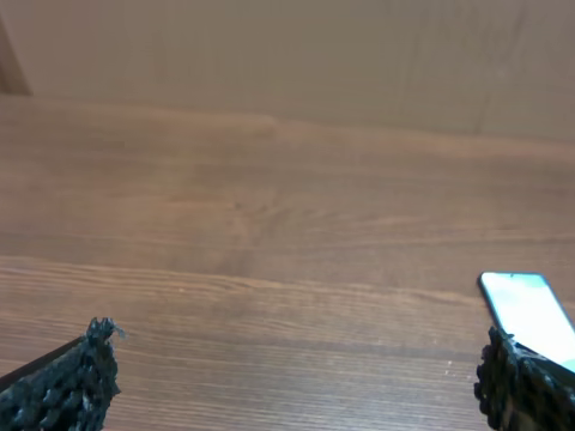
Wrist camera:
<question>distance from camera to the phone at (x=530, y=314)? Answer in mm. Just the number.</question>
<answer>392</answer>
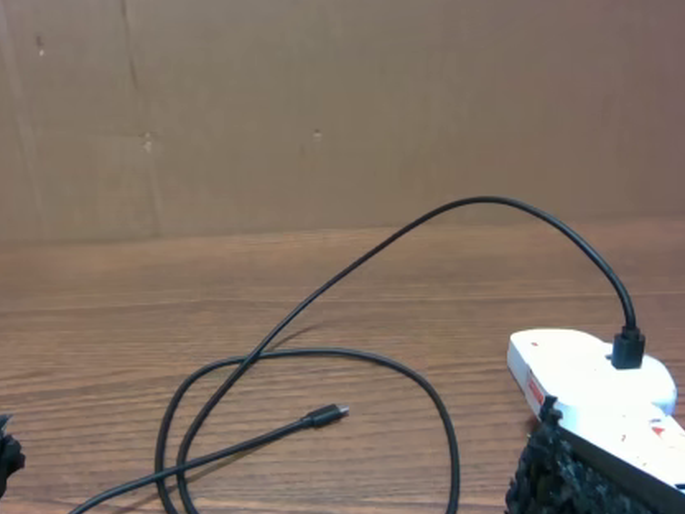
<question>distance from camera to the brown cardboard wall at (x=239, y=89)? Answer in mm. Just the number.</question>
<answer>568</answer>
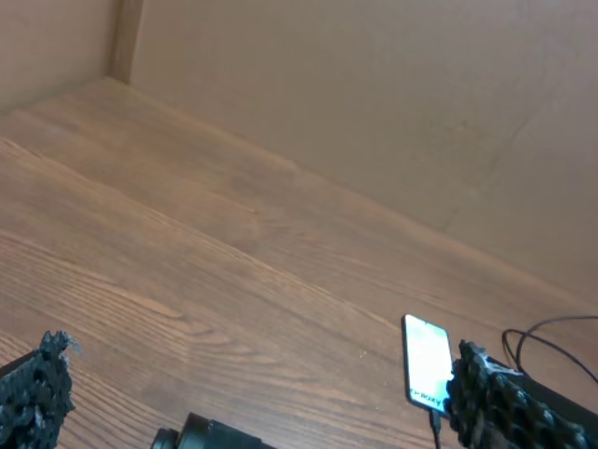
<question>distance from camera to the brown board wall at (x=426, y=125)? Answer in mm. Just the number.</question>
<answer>859</answer>
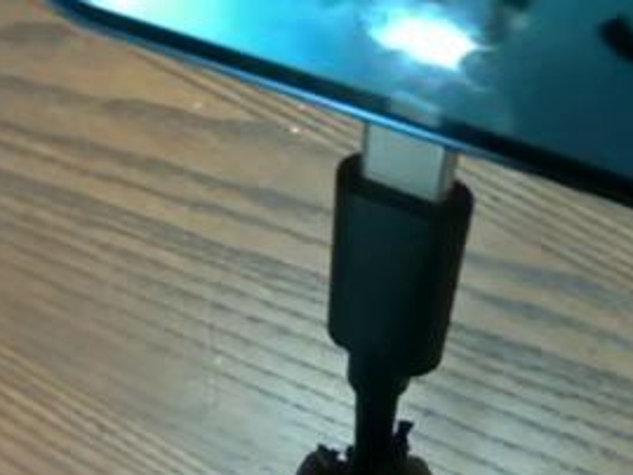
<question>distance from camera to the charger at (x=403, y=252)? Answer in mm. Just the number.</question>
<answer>79</answer>
